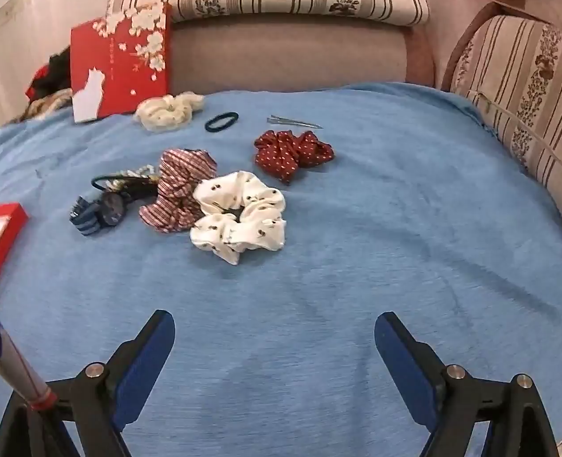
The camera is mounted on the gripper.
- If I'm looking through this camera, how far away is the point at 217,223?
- Looks like 214 millimetres.
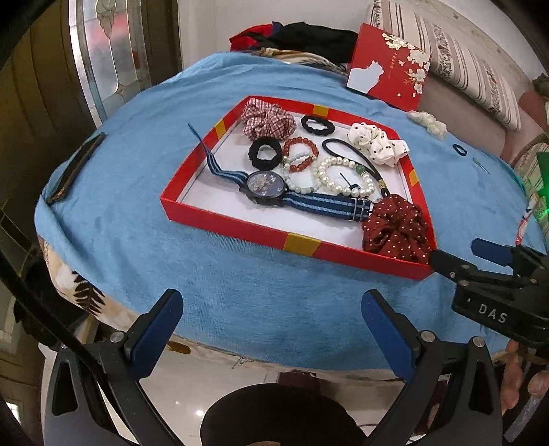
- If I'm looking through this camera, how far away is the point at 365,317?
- Looks like 100 millimetres.
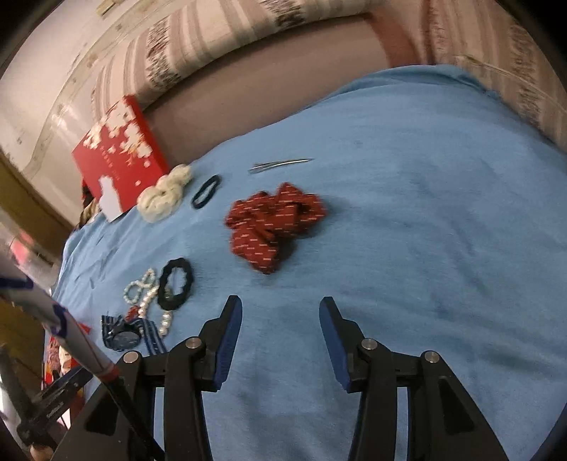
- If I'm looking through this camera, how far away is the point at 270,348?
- Looks like 143 millimetres.
